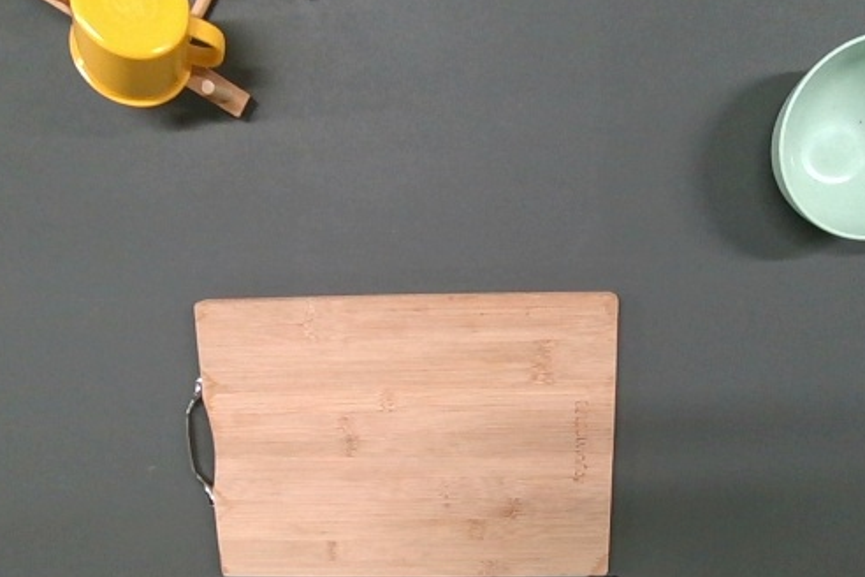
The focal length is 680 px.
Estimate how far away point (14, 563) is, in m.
0.601
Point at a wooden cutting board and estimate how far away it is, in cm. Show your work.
Location: (401, 435)
Opposite edges: (213, 439), (612, 434)
Size in pixels = sqrt((612 - 213)^2 + (439 - 434)^2) = 399 px
Physical size: about 32.6 cm
Depth = focal length * physical size / size in pixels = 680 * 32.6 / 399 = 55.6 cm
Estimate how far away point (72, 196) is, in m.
0.532
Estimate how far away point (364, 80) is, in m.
0.508
